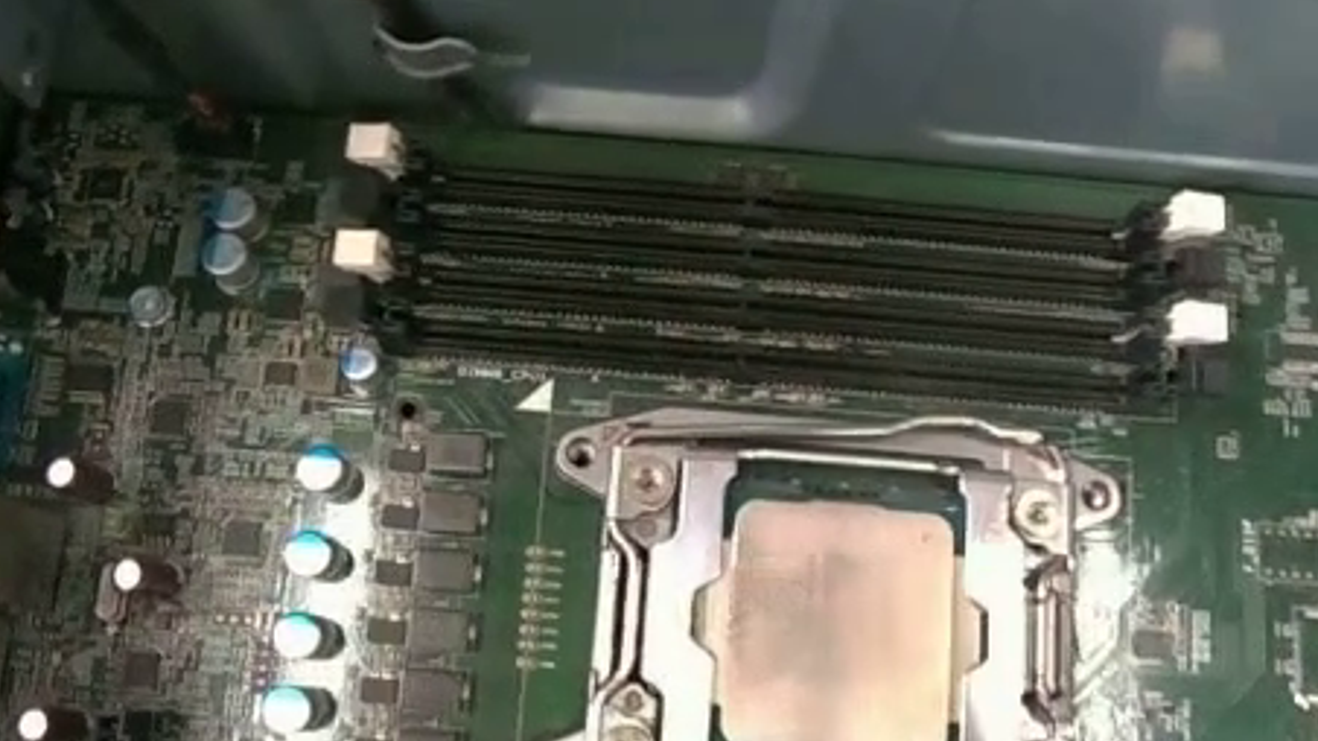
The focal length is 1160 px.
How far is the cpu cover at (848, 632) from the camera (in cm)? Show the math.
Actual span ≈ 8.4 cm
Edge pixels: (596, 608), (1078, 654)
Span in pixels = sqrt((1078 - 596)^2 + (654 - 608)^2) = 484 px
Depth = focal length * actual span / span in pixels = 1160 * 8.4 / 484 = 20.1 cm
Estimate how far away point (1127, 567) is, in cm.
20.9
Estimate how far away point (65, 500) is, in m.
0.204
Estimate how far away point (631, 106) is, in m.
0.221
